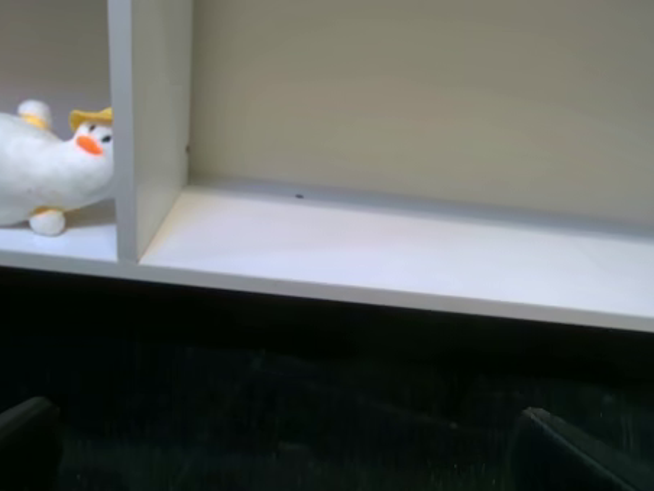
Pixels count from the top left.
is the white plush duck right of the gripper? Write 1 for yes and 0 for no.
0
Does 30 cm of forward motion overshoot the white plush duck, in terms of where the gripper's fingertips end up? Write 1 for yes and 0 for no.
1
